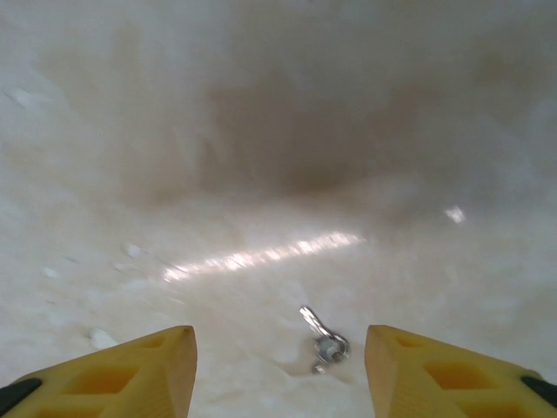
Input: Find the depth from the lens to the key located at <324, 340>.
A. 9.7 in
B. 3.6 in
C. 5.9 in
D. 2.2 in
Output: C.
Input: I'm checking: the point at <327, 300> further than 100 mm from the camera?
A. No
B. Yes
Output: B.
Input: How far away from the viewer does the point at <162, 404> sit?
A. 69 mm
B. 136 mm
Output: A.
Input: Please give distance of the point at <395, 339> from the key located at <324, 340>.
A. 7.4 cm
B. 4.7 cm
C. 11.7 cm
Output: A.
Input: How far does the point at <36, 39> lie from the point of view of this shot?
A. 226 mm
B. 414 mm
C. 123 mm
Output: C.
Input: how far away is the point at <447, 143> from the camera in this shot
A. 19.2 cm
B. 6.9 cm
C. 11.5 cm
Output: C.
